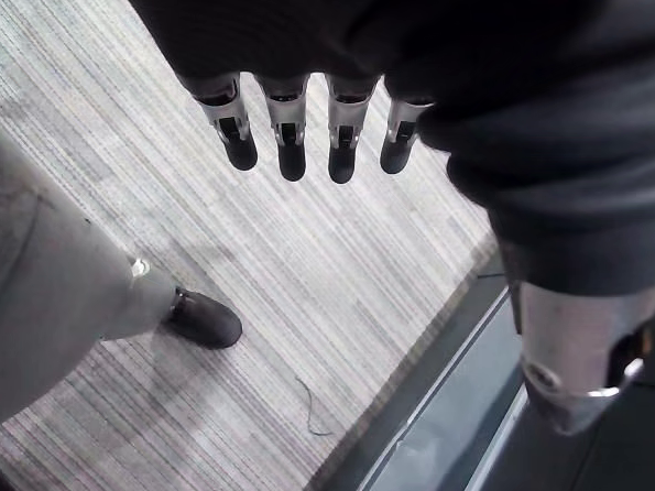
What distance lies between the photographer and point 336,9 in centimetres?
6.1

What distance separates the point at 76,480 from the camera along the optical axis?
421 mm

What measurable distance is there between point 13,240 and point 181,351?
0.399 metres

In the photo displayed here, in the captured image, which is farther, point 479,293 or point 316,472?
point 479,293

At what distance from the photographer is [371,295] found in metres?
0.637

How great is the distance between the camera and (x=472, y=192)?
0.074 m

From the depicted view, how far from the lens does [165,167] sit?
544 millimetres

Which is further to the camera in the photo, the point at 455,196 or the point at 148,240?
the point at 455,196

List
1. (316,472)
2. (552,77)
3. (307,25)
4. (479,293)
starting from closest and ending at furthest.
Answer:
1. (552,77)
2. (307,25)
3. (316,472)
4. (479,293)

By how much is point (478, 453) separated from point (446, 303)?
0.921ft

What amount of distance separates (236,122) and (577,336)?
0.136m

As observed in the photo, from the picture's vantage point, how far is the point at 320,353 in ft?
1.888

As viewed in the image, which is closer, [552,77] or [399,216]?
[552,77]

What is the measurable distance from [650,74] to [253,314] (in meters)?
0.547

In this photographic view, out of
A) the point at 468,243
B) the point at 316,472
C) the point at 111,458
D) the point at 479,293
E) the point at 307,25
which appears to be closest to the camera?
the point at 307,25

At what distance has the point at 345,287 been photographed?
0.621m

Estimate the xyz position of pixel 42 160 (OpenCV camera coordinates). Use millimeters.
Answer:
(-403, -120, 481)

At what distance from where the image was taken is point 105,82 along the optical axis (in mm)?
533

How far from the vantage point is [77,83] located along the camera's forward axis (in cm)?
51.8

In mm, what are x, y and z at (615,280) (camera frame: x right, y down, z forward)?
(56, 7, 65)

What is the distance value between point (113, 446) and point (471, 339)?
538 millimetres

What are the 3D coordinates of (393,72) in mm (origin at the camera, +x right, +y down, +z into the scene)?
(13, -34, 67)

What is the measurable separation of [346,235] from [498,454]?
1.398 feet
